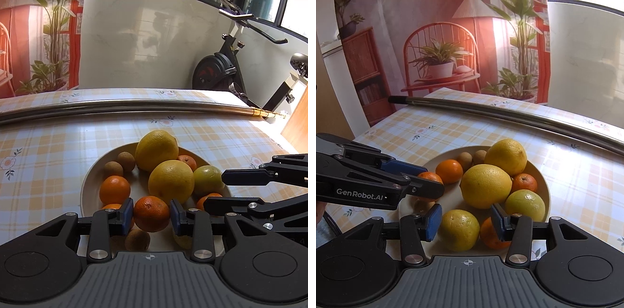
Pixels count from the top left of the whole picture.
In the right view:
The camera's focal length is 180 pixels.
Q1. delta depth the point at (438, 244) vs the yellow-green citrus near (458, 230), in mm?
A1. 29

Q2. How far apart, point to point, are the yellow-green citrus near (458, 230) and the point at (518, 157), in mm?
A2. 121

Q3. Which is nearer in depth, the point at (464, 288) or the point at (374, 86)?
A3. point at (464, 288)

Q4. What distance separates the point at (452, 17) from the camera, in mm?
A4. 735

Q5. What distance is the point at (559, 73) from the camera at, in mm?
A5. 1130

